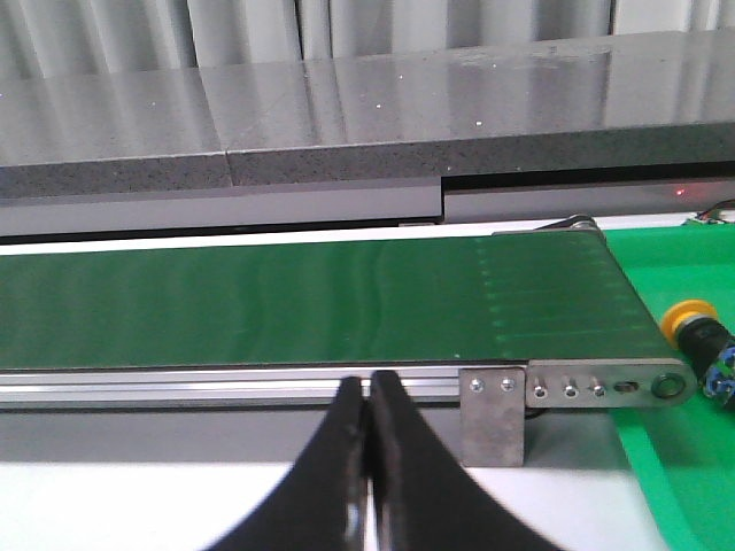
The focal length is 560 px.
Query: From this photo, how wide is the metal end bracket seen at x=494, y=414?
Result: About 1.3 inches, judging by the image.
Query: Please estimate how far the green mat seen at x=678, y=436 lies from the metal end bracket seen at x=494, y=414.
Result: About 4.2 inches apart.
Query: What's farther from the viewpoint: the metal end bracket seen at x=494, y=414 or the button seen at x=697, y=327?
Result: The button sits farther back.
